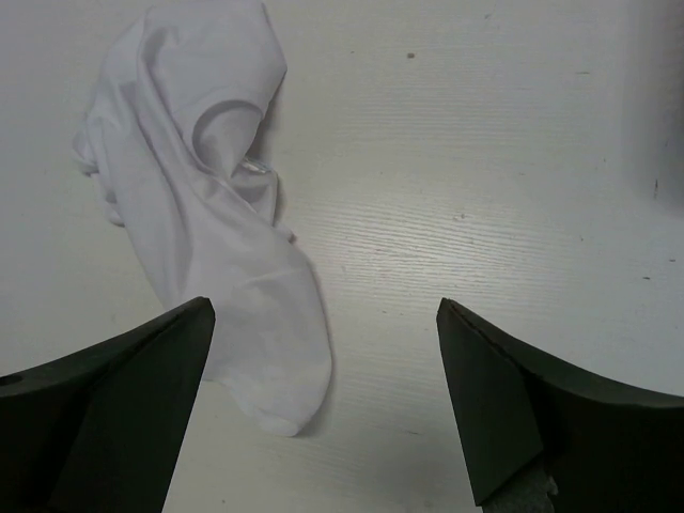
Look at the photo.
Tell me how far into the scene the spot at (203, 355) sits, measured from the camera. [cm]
13.9 centimetres
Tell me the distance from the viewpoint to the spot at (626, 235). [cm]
31.3 centimetres
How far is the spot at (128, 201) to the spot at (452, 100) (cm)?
29.0 centimetres
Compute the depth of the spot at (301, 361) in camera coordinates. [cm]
35.2 centimetres
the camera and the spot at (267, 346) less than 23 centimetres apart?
No
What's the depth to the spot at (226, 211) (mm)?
344 millimetres
